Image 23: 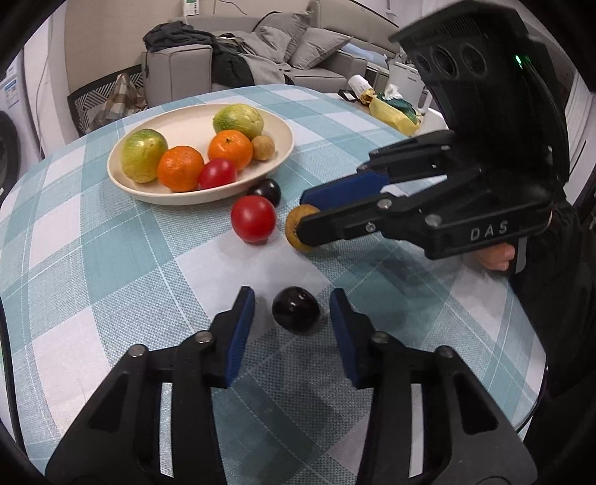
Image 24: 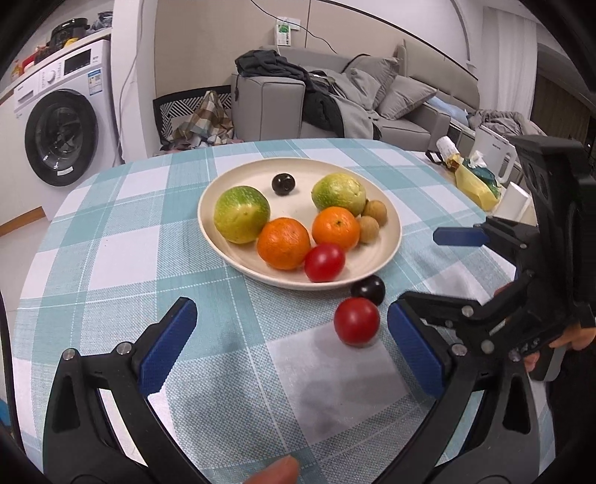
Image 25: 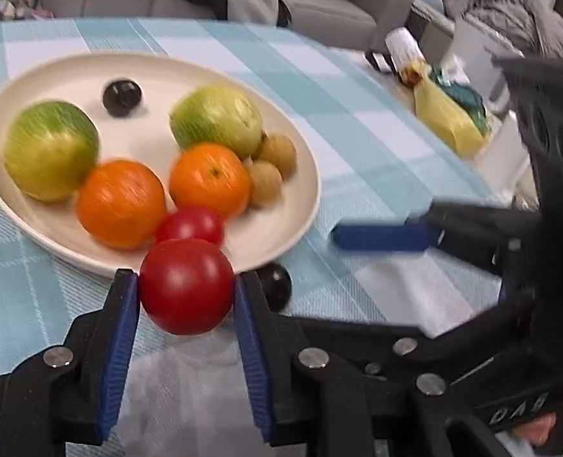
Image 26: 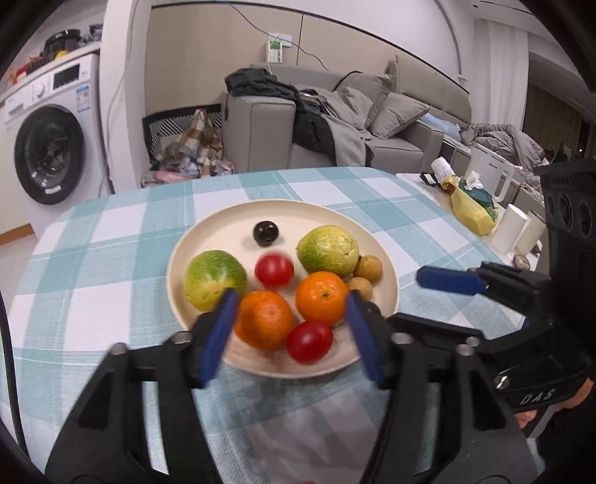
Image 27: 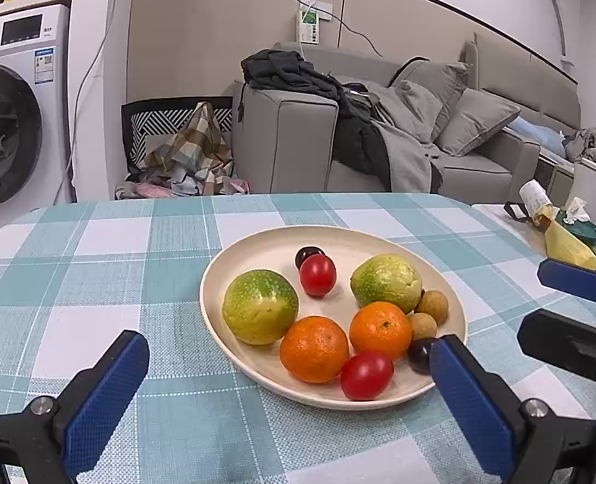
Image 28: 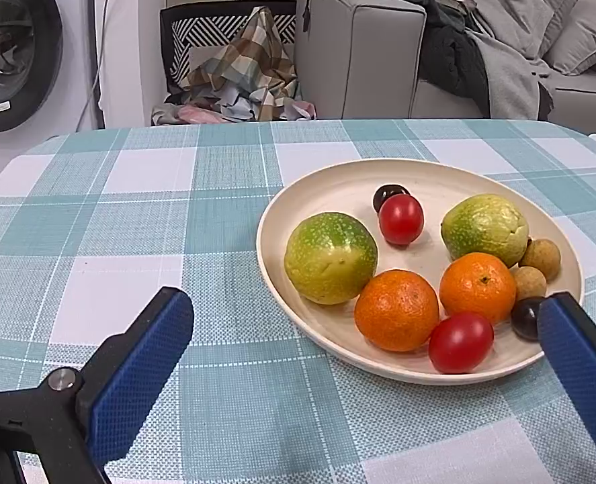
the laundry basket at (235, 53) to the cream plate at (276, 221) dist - 129.1 centimetres.
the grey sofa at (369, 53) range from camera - 84.6 centimetres.
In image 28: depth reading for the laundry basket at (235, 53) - 135.1 centimetres.
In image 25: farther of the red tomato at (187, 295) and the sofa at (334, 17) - The sofa.
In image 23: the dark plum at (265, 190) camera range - 16.7 centimetres.
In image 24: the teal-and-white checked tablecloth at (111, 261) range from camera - 17.0 centimetres.
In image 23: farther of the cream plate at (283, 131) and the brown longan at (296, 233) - The cream plate.
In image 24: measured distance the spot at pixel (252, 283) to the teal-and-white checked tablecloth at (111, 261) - 14.4 centimetres.
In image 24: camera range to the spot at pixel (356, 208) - 20.6 centimetres.
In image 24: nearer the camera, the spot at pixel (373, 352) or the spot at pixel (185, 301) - The spot at pixel (185, 301).
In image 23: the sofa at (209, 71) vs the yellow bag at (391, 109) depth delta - 15.6 centimetres.
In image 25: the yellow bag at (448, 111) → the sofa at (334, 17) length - 79.4 centimetres.
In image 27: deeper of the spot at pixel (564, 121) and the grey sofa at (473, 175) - The spot at pixel (564, 121).
